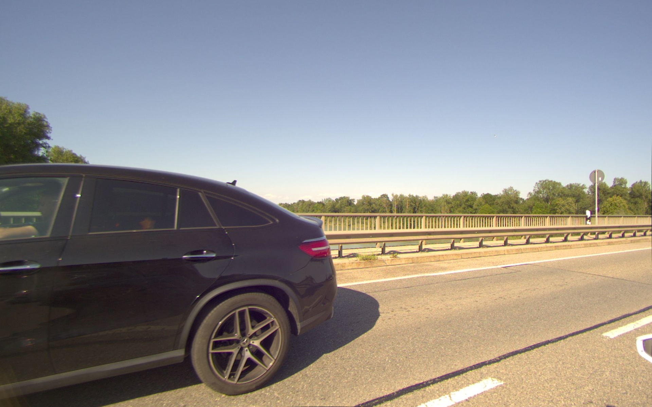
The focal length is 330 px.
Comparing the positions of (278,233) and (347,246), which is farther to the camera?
(347,246)

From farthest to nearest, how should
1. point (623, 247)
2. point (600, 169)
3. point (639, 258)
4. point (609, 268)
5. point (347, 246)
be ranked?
point (600, 169), point (623, 247), point (639, 258), point (609, 268), point (347, 246)

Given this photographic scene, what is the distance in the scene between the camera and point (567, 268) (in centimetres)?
775

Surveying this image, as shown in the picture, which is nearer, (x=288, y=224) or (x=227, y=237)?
(x=227, y=237)

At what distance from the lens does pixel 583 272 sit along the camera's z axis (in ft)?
24.3

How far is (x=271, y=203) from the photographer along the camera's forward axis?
3.00 meters

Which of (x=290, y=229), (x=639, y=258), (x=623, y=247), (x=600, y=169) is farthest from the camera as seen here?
(x=600, y=169)

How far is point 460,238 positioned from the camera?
39.6 ft

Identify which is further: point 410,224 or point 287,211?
point 410,224

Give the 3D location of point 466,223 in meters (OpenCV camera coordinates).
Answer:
(4.99, 0.62, 12.11)

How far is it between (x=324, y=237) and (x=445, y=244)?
8.61 meters

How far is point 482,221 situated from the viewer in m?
12.7

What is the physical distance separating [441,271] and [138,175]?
20.9 ft

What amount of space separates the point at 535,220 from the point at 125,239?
1604 cm

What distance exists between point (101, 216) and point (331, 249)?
189 cm

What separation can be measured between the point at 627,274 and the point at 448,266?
3806 millimetres

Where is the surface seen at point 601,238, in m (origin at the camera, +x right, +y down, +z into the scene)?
(11.32, 1.28, 13.86)

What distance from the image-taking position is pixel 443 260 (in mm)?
8589

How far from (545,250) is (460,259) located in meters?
3.80

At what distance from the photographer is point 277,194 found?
10.6 ft

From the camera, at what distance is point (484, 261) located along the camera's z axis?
28.2 ft

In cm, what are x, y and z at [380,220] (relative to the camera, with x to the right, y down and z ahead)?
(157, 43, 1013)

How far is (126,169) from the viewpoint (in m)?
2.53
